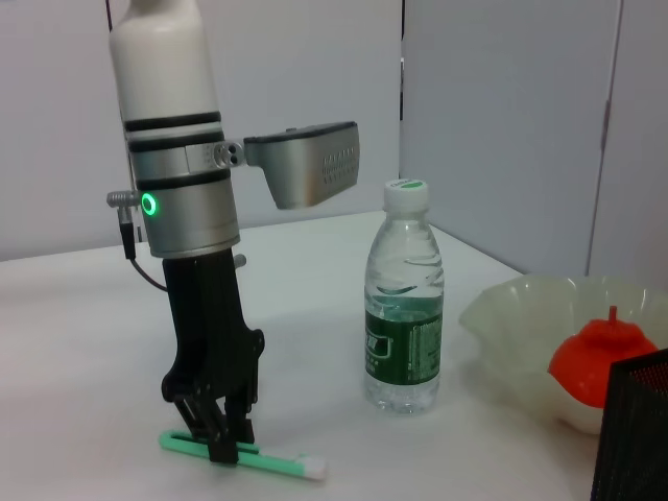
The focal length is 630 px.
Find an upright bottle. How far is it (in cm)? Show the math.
Position in the image: (404, 297)
Edges: (404, 179), (404, 412)
Size in pixels = 412 − 179 = 233 px
Real size ≈ 18.1 cm
Depth = focal length × real size ÷ size in pixels = 630 × 18.1 ÷ 233 = 48.9 cm
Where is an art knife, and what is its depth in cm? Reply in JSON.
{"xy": [245, 457], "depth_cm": 43.8}
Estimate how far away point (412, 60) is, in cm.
93.0
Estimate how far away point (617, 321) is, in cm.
48.1
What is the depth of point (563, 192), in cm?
68.8
